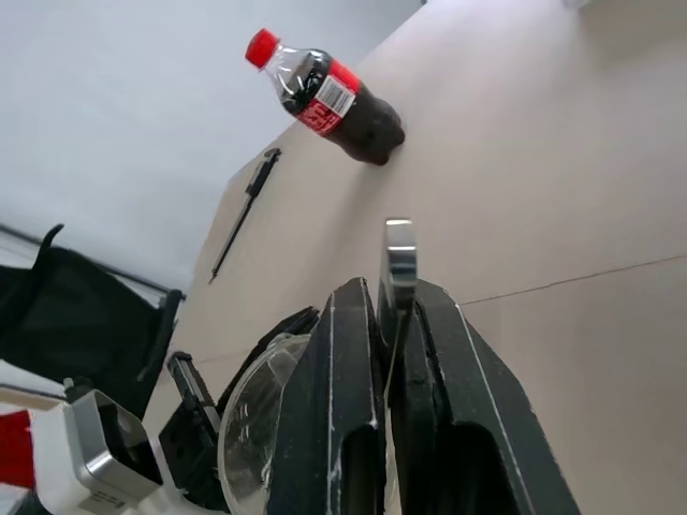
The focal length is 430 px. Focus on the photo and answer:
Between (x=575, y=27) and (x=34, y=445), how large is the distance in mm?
380

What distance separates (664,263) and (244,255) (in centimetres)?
49.7

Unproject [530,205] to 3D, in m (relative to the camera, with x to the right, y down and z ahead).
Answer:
(0.113, -0.031, 0.248)

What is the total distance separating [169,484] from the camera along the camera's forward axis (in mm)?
194

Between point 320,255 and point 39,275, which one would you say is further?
point 39,275

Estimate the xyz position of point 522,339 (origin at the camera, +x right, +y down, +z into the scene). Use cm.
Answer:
(9.5, 4.2, 21.8)

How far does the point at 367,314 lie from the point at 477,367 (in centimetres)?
2.0

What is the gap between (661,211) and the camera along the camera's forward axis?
0.621 feet

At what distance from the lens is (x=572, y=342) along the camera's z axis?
19.7 centimetres

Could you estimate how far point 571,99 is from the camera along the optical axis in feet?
0.84

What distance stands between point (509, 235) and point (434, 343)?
0.669ft

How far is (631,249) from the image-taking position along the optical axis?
193 millimetres

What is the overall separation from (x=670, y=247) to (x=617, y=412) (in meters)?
0.07

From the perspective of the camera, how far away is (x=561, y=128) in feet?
0.83

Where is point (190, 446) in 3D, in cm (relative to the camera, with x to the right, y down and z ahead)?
(-6.8, 8.6, 19.3)

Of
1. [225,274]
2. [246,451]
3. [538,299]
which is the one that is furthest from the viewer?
[225,274]

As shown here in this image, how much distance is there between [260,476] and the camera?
153 millimetres

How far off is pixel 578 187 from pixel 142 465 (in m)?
0.25

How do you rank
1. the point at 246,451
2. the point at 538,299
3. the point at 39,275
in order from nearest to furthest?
the point at 246,451
the point at 538,299
the point at 39,275

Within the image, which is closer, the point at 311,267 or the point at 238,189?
the point at 311,267

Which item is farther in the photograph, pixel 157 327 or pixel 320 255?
pixel 157 327

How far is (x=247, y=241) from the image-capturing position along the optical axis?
0.61 metres

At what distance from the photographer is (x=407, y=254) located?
0.06m
